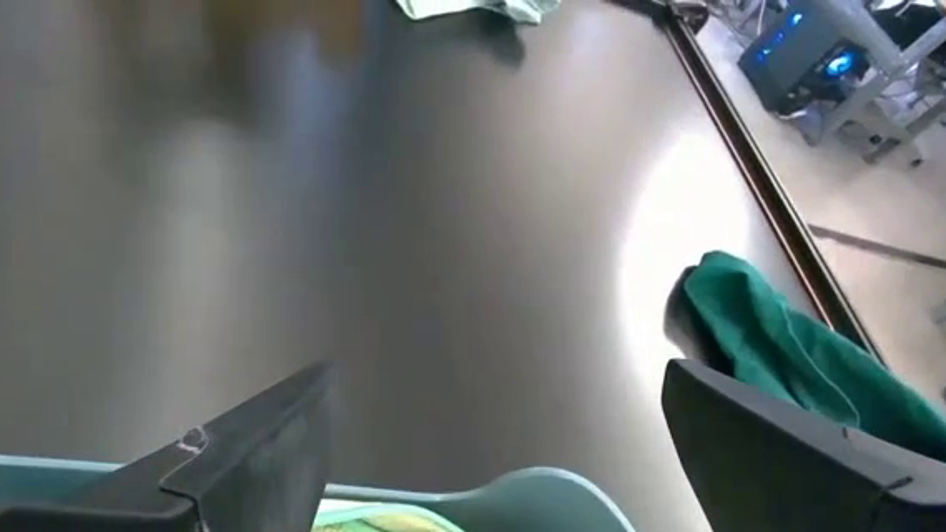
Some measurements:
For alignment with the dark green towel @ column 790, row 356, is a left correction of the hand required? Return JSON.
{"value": false}
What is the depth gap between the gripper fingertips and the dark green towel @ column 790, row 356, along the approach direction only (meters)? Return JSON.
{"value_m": 0.298}
